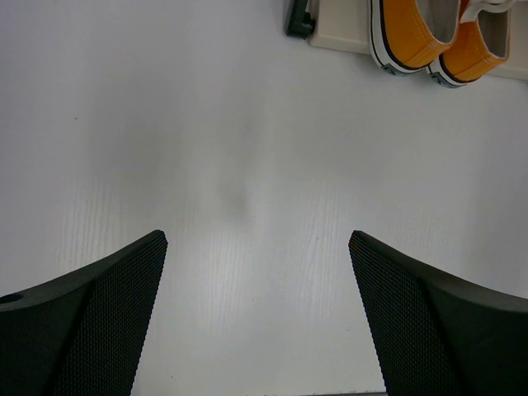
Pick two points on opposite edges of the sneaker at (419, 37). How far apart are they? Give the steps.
Physical size ~ 7.9 cm
Endpoints: (370, 37), (454, 37)
Size in the image = 454 - 370 = 84 px
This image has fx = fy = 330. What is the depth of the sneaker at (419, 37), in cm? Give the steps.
Depth = focal length * physical size / size in the image = 330 * 7.9 / 84 = 31.0 cm
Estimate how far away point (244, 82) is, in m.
0.342
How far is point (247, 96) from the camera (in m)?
0.343
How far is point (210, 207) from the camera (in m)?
0.341
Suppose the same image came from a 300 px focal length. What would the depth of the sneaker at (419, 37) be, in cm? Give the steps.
Depth = focal length * physical size / size in the image = 300 * 7.9 / 84 = 28.2 cm
